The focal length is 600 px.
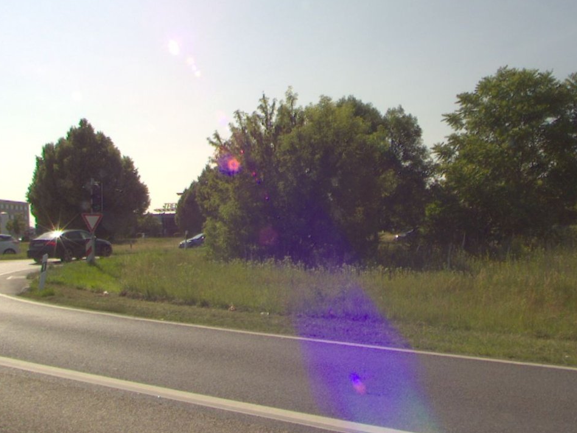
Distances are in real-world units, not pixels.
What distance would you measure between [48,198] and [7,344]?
140ft

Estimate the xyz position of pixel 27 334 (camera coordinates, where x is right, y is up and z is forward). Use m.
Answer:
(-4.00, -1.74, 9.09)

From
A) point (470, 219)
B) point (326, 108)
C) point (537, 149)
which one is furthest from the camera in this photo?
point (537, 149)

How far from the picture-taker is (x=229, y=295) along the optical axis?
13.6m

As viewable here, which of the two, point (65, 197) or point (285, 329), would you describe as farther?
point (65, 197)

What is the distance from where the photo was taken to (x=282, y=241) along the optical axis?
23363 mm

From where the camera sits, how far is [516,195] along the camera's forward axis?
3186cm

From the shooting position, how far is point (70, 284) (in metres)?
17.2

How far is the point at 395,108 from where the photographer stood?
31.3m

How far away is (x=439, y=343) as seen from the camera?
336 inches

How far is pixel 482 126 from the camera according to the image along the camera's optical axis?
104 ft

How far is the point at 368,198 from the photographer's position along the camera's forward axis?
84.1ft

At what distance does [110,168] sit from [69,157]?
3.21 meters

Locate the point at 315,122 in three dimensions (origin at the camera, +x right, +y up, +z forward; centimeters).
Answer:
(107, 356, 2353)

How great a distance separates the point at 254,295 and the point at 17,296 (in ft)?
20.1

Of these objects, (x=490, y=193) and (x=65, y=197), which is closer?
(x=490, y=193)

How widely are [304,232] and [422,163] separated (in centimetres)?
1017

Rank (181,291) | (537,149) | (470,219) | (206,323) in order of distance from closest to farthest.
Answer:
1. (206,323)
2. (181,291)
3. (470,219)
4. (537,149)

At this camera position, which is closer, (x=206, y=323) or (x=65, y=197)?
(x=206, y=323)

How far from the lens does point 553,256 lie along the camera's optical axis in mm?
24171

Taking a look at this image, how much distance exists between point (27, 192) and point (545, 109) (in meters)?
39.2

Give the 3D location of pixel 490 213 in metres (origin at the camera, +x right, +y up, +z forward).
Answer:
(9.99, 0.13, 29.60)

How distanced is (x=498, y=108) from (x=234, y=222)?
1491 cm
